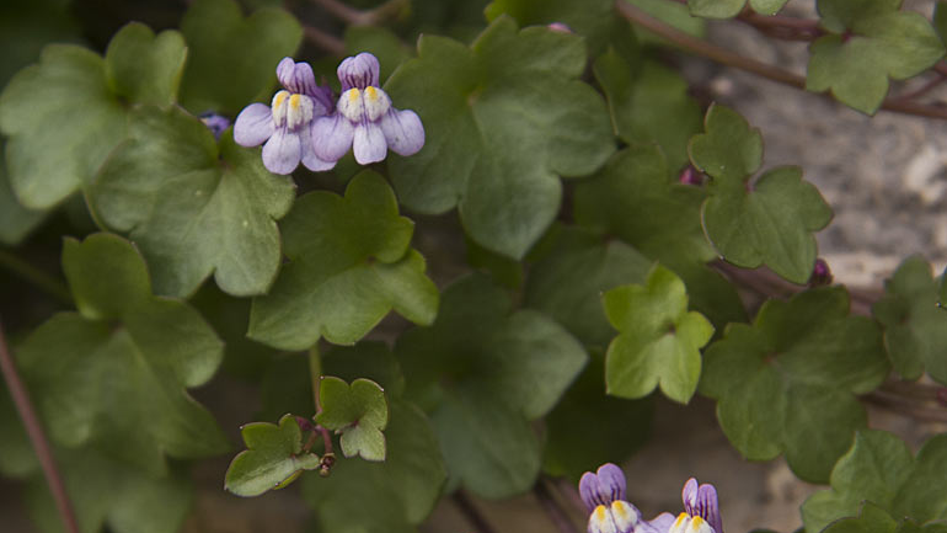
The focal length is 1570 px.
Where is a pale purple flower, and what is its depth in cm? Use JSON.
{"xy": [604, 528], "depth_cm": 16.3}
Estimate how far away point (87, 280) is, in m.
0.183
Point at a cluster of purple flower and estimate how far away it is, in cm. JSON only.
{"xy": [328, 120], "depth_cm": 16.5}
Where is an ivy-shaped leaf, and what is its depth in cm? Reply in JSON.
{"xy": [123, 362], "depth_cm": 19.1}
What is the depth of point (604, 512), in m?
0.164
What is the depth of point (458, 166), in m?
0.180
